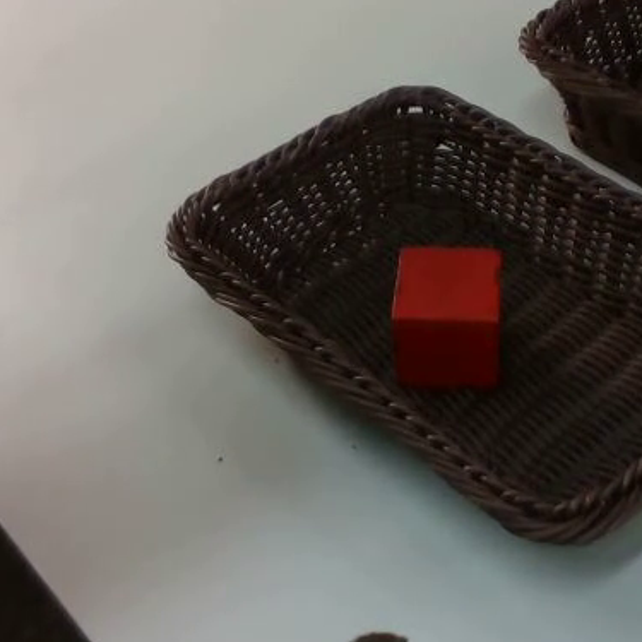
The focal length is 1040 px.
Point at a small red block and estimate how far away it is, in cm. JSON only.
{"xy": [445, 314], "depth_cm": 47.9}
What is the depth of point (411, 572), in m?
0.455
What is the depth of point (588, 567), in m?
0.454
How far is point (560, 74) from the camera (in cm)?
60.3
